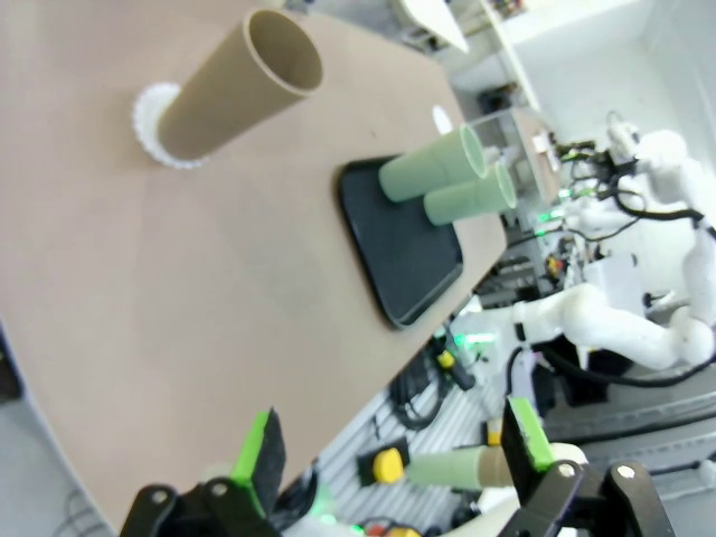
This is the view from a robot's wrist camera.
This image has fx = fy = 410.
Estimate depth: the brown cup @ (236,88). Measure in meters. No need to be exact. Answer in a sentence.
The brown cup @ (236,88) sits 0.28 m from the camera.
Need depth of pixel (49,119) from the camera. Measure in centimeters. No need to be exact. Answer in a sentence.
In camera coordinates, pixel (49,119) has a depth of 27 cm.
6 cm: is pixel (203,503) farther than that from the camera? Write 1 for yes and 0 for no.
1
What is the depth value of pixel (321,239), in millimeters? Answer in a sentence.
Pixel (321,239) has a depth from the camera of 565 mm.
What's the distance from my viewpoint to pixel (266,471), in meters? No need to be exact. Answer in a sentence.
The distance between the lens and pixel (266,471) is 0.11 m.
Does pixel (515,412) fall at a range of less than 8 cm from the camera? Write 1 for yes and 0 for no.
0
